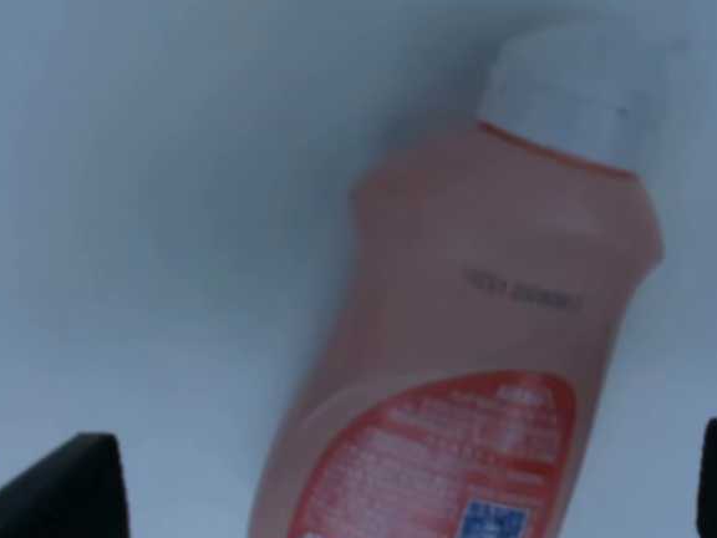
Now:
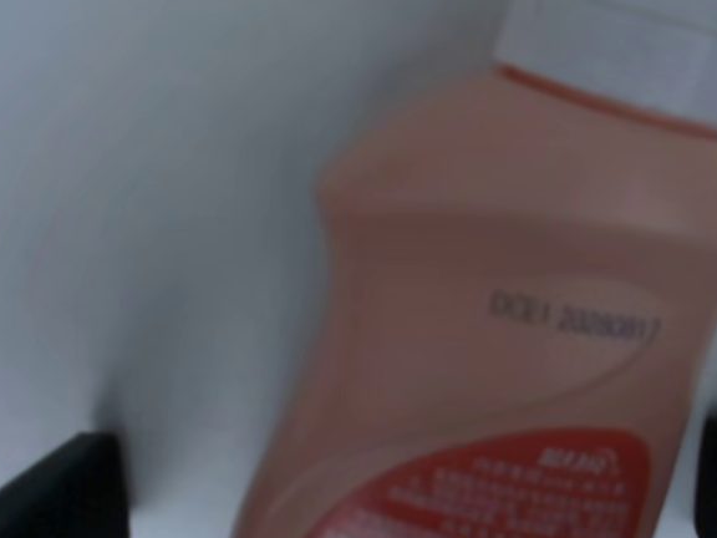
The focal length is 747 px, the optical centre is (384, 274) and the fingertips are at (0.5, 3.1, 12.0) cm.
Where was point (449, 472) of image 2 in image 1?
[433, 399]
